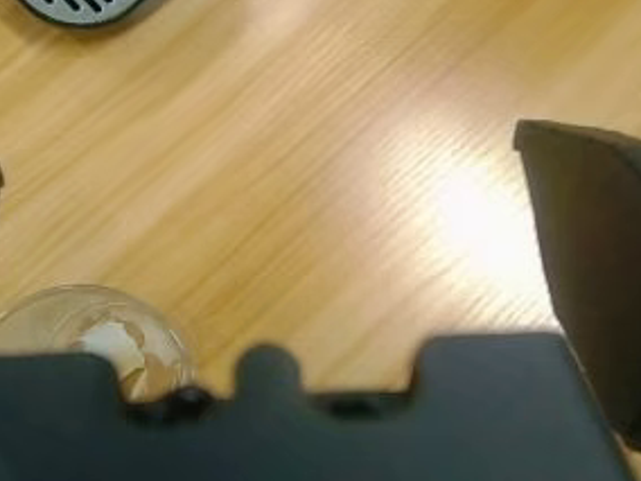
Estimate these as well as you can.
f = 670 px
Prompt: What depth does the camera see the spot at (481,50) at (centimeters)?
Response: Approximately 30.8 centimeters

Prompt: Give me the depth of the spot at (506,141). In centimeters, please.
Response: Approximately 30.8 centimeters

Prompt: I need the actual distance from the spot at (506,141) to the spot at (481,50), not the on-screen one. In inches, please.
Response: Approximately 1.7 inches

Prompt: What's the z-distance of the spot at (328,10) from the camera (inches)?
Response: Approximately 11.8 inches

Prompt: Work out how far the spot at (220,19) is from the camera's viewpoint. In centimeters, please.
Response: Approximately 29.1 centimeters

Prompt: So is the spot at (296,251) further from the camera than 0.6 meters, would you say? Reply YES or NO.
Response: NO

